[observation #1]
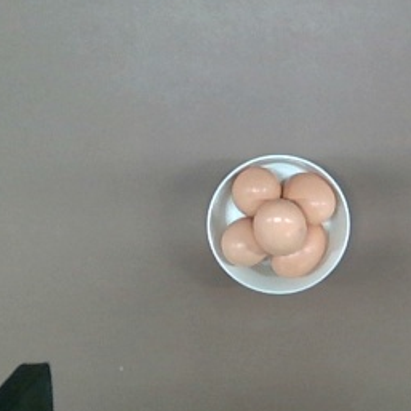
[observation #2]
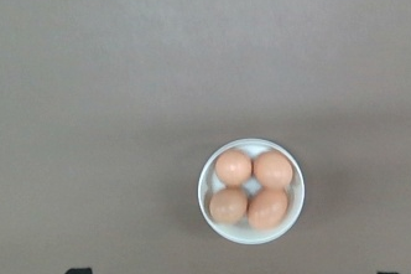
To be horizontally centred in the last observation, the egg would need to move left.
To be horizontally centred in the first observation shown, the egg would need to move left.
